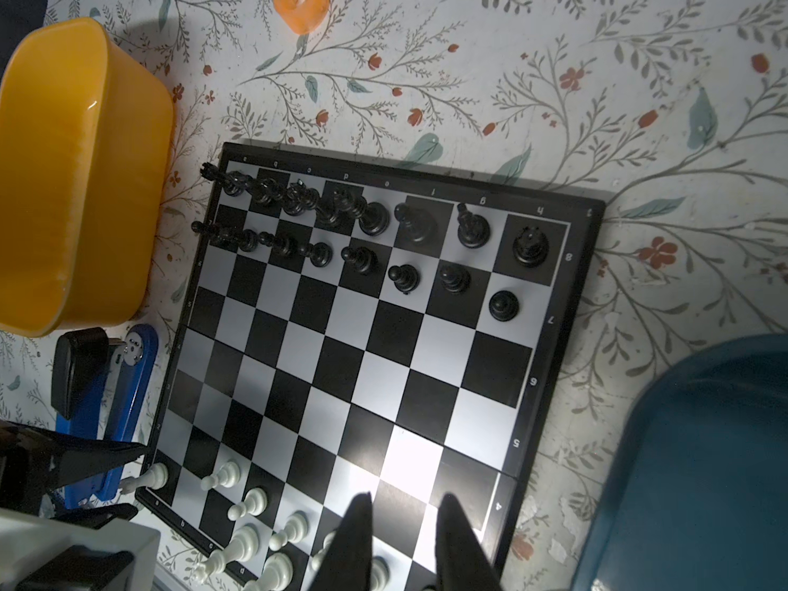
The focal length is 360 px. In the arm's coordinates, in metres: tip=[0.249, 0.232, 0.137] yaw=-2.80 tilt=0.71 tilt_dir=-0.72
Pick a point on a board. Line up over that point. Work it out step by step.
Board: at (383, 358)
Spot straight below the gripper: (478, 436)
Gap right in the picture ≈ -0.057 m
Gap up in the picture ≈ 0.039 m
Picture right, in the arm's axes = (cos(yaw), sin(yaw)) = (cos(-2.80), sin(-2.80)) = (-0.942, -0.335)
Picture up, in the arm's axes = (-sin(yaw), cos(yaw)) = (0.335, -0.942)
Move = gap right × picture right + gap up × picture up = -0.057 × (-0.942, -0.335) + 0.039 × (0.335, -0.942) = (0.067, -0.018) m
Goal = tip + move = (0.249, 0.232) + (0.067, -0.018) = (0.316, 0.214) m
Length of the move = √(0.067² + (-0.018)²) = 0.069 m
Lined up before moving (within 0.02 m)? 0.069 ≥ 0.02, so no
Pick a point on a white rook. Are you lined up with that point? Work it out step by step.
White rook: at (152, 477)
Spot straight below the gripper: (478, 436)
Gap right in the picture ≈ -0.249 m
Gap up in the picture ≈ -0.044 m
Picture right, in the arm's axes = (cos(yaw), sin(yaw)) = (cos(-2.80), sin(-2.80)) = (-0.942, -0.335)
Picture up, in the arm's axes = (-sin(yaw), cos(yaw)) = (0.335, -0.942)
Move = gap right × picture right + gap up × picture up = -0.249 × (-0.942, -0.335) + (-0.044) × (0.335, -0.942) = (0.220, 0.125) m
Goal = tip + move = (0.249, 0.232) + (0.220, 0.125) = (0.469, 0.357) m
Length of the move = √(0.220² + 0.125²) = 0.253 m
Lined up (within 0.02 m)? 0.253 ≥ 0.02, so no
